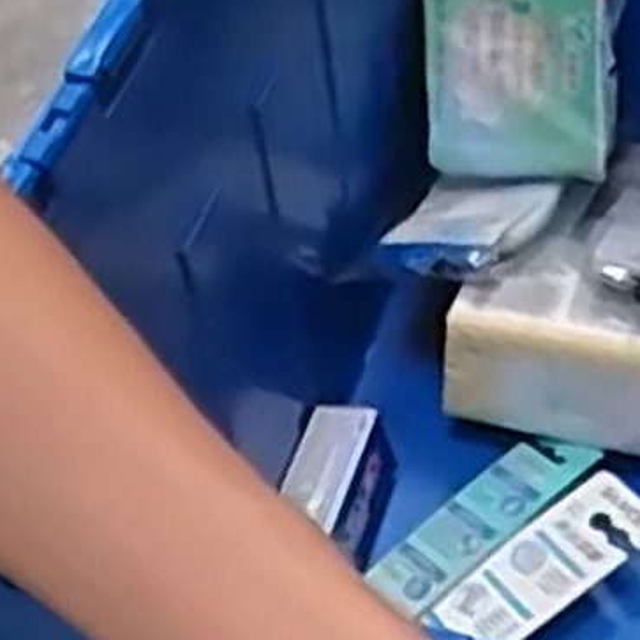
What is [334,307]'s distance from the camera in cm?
82.7

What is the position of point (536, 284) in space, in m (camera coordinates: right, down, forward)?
(0.115, -0.019, 0.732)

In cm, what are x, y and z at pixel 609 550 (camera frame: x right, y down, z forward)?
(14.6, 11.7, 69.1)

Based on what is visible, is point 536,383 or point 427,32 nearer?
point 536,383

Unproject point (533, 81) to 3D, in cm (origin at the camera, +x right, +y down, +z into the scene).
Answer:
(11.9, -13.2, 77.3)

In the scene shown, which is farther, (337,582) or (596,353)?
(596,353)

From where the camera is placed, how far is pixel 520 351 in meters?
0.715

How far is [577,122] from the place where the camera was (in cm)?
77.3

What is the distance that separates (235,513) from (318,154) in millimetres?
484

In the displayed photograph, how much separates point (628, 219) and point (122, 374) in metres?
0.488

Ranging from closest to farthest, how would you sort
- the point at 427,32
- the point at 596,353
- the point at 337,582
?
the point at 337,582 < the point at 596,353 < the point at 427,32

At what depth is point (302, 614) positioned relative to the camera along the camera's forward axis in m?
0.320

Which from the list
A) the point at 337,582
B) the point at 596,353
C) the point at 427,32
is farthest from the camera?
the point at 427,32

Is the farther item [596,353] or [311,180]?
[311,180]

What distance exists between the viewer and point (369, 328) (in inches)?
32.50

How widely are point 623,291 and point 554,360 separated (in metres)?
0.051

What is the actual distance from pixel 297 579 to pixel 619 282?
1.392 ft

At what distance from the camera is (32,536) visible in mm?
338

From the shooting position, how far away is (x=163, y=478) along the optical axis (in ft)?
1.105

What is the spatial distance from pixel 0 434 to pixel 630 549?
0.436 m

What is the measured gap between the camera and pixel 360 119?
786mm

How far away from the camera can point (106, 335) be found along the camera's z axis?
0.357 meters

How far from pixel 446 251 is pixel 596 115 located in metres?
0.129
